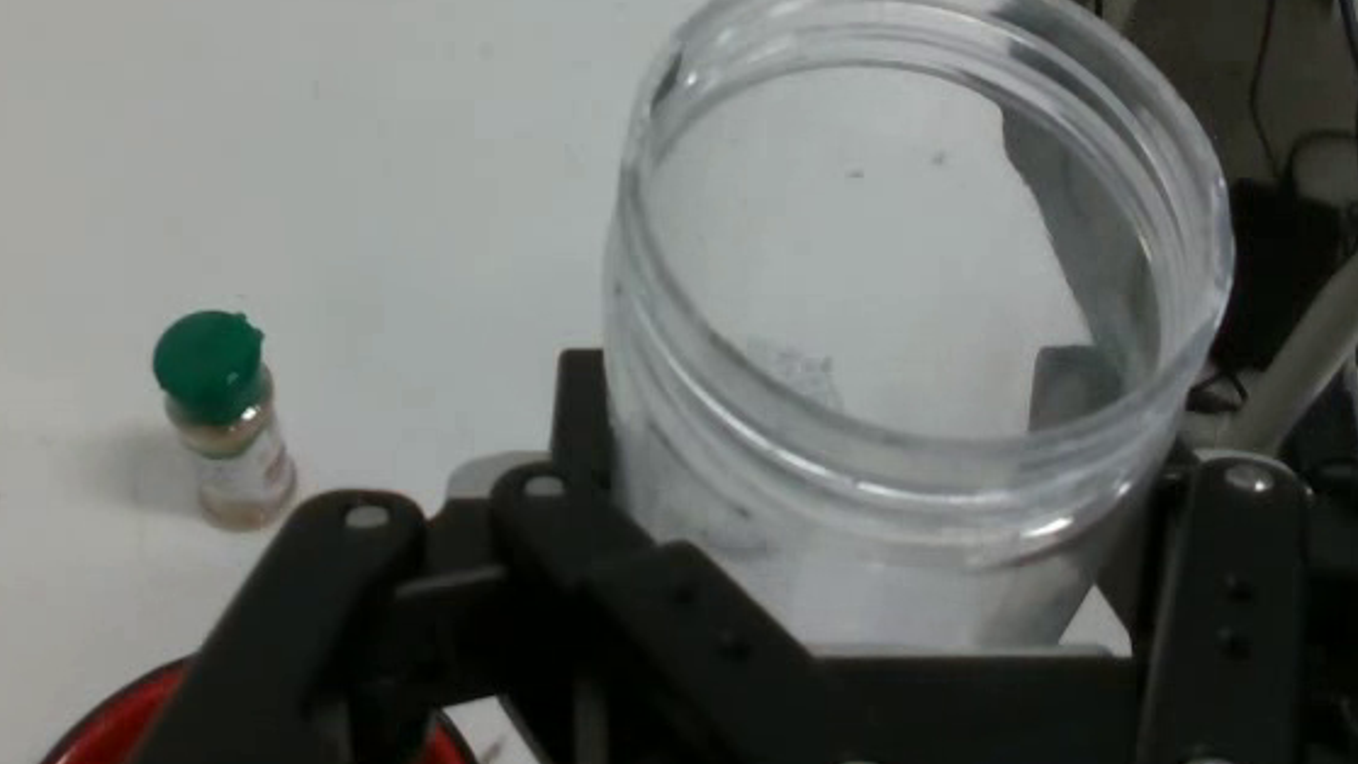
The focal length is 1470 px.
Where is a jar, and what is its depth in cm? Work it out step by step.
Position in the image: (215, 378)
Edges: (179, 431), (274, 408)
Span in pixels = √((274 − 179)² + (431 − 408)²) = 98 px
Real span ≈ 3.3 cm
Depth = focal length × real span ÷ span in pixels = 1470 × 3.3 ÷ 98 = 49.5 cm
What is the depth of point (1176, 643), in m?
0.116
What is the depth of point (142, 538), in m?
0.578
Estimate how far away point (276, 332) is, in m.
0.639
